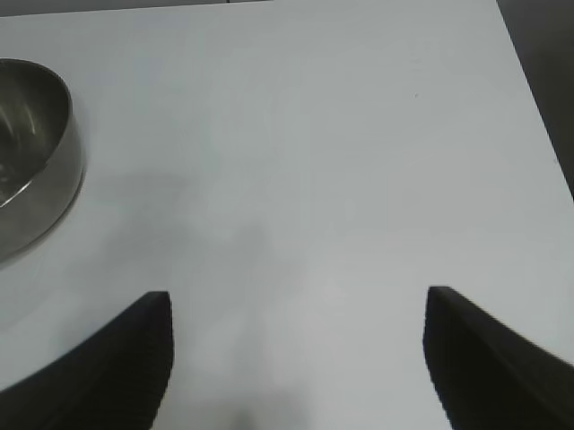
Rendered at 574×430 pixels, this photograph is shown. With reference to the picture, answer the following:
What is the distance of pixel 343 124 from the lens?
0.468 m

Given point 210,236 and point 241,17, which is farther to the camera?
point 241,17

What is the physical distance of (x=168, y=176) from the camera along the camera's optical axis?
439 mm

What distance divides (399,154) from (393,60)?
13.7 cm

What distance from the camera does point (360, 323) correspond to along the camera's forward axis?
345mm

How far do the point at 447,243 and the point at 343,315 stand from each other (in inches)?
4.35

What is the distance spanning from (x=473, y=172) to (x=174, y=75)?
33.7 centimetres

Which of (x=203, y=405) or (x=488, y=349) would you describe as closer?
(x=488, y=349)

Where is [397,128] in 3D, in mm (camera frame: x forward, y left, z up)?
(461, -108, 77)

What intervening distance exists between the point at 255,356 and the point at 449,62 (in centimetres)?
38.1

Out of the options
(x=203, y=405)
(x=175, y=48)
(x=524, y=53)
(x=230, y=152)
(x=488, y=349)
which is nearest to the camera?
(x=488, y=349)

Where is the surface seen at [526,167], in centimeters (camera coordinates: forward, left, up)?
(42.8, -21.9, 3.5)

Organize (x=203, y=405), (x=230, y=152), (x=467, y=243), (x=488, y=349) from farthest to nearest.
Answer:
(x=230, y=152) > (x=467, y=243) > (x=203, y=405) > (x=488, y=349)

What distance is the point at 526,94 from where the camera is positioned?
19.00 inches

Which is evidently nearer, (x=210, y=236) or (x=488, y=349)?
(x=488, y=349)

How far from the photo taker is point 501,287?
1.181 ft

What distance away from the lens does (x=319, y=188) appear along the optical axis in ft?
1.390

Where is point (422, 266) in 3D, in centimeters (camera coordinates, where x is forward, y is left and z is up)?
(37.3, -10.7, -5.0)

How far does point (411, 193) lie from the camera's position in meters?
0.415

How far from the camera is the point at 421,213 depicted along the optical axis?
0.403 metres

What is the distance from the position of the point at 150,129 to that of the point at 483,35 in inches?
15.42

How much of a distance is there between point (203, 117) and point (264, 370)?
0.272 m

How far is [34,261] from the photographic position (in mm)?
384
